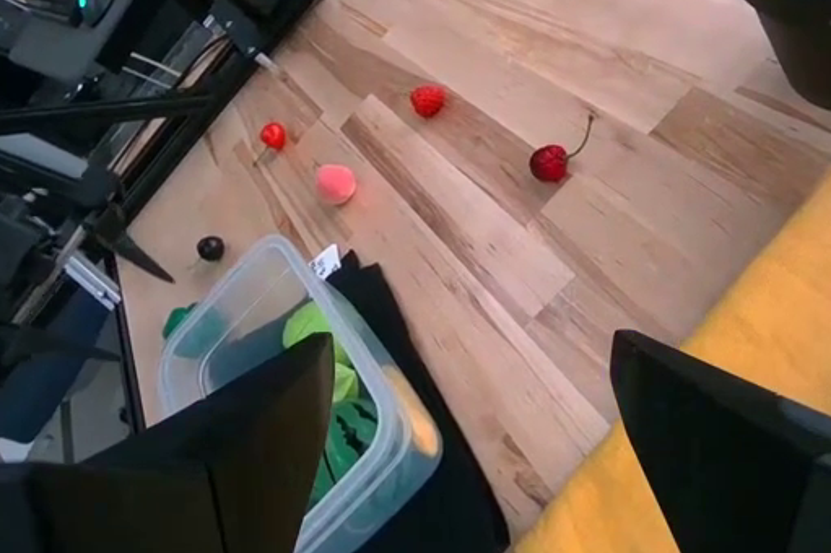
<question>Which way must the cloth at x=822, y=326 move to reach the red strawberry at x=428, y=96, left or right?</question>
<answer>left</answer>
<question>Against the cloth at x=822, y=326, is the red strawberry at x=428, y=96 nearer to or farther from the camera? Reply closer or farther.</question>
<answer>farther</answer>
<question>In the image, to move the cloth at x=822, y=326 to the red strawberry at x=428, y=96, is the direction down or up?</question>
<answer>up</answer>
